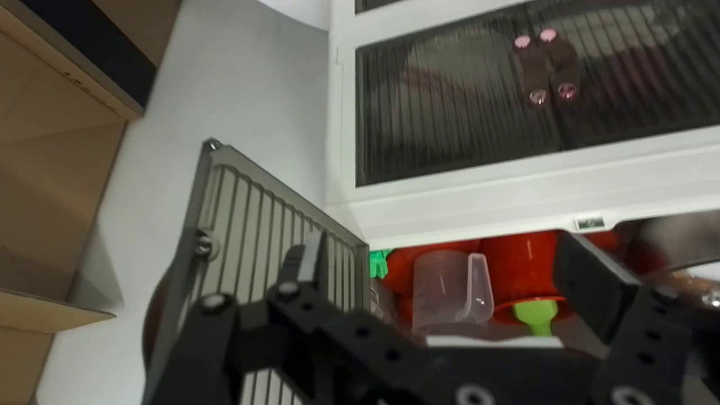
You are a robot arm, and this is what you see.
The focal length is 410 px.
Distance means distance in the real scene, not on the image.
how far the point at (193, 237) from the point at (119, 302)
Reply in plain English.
Straight line: 32.6 in.
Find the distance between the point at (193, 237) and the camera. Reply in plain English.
The camera is 7.9 in from the point at (193, 237).
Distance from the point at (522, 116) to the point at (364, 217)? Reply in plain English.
About 7.0 in apart.
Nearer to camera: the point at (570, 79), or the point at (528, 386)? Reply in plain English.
The point at (528, 386) is closer.
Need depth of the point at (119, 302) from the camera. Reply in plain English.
Roughly 34.7 in.
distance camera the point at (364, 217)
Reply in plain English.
Roughly 15.5 in.
